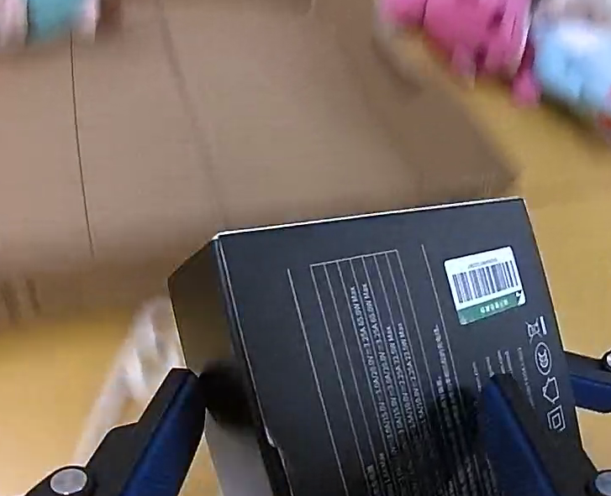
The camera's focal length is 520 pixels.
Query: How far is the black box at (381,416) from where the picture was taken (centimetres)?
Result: 10.9
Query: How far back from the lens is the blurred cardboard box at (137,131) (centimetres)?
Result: 33.7
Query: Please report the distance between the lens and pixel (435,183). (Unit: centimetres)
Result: 39.4
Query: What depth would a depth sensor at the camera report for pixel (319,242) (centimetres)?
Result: 11.0
